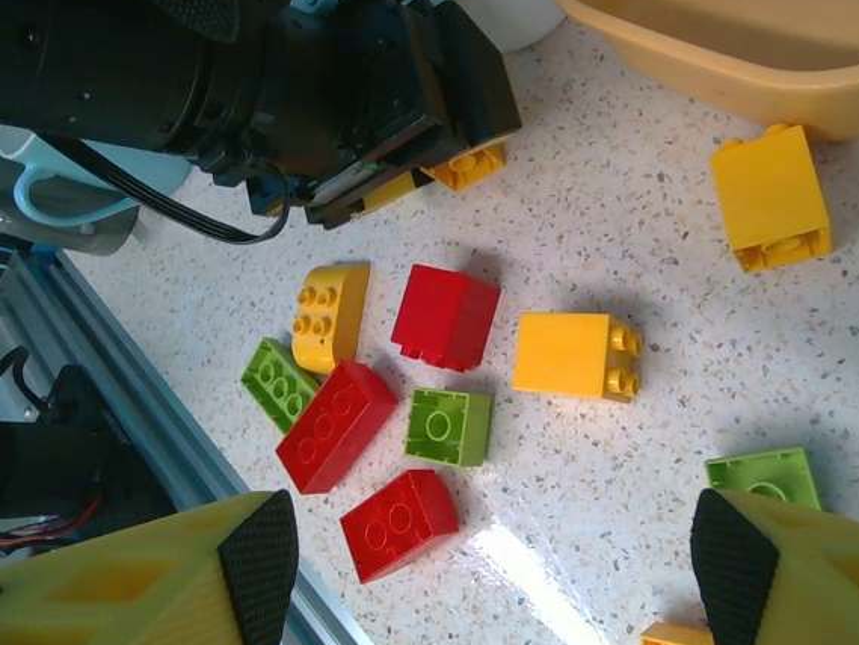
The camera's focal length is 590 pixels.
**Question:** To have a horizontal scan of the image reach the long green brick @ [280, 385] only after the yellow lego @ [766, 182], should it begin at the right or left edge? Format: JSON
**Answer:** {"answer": "right"}

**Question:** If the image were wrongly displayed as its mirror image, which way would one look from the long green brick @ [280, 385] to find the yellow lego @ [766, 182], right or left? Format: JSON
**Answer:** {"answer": "left"}

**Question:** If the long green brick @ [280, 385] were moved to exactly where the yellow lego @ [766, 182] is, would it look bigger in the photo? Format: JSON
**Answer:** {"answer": "yes"}

